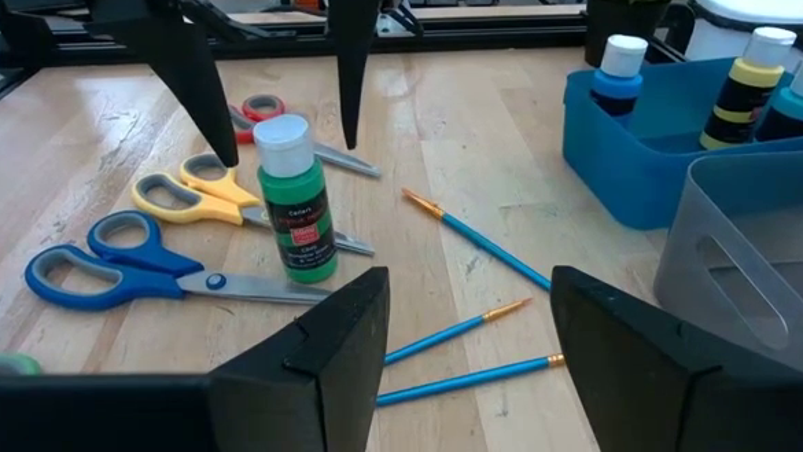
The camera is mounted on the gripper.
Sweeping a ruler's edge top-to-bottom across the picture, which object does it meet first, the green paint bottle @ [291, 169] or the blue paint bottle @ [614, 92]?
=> The blue paint bottle.
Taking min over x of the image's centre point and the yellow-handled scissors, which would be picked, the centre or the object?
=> The object.
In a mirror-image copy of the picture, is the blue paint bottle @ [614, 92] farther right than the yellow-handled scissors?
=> No.
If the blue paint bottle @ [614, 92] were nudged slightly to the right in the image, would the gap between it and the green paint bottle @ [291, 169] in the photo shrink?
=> No.
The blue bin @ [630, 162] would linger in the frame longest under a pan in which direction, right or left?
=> Right.
